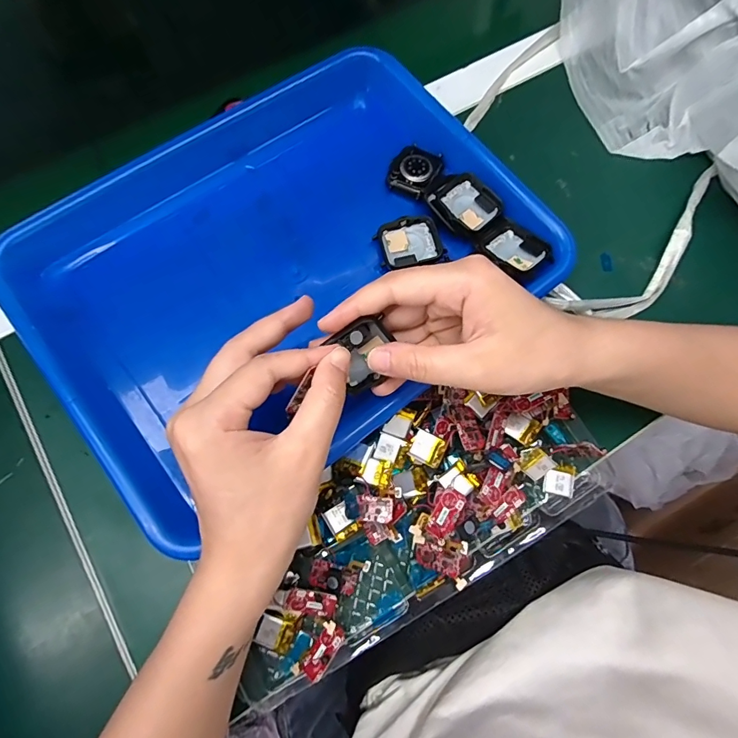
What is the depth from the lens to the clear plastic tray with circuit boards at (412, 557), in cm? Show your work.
Edges: (239, 698), (605, 449)
Real span across the view ≈ 27.9 cm
Span in pixels = sqrt((605 - 239)^2 + (698 - 449)^2) = 443 px
Focal length ≈ 430 px
Distance from the camera = focal length * real span / span in pixels = 430 * 27.9 / 443 = 27.1 cm
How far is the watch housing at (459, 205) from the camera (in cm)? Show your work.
Edges: (442, 180), (486, 227)
Real span across the view ≈ 4.7 cm
Span in pixels = sqrt((486 - 442)^2 + (227 - 180)^2) = 64 px
Distance from the camera = focal length * real span / span in pixels = 430 * 4.7 / 64 = 31.6 cm
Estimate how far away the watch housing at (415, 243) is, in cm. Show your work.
Edges: (382, 254), (437, 233)
Real span across the view ≈ 4.3 cm
Span in pixels = sqrt((437 - 382)^2 + (254 - 233)^2) = 59 px
Distance from the camera = focal length * real span / span in pixels = 430 * 4.3 / 59 = 31.3 cm
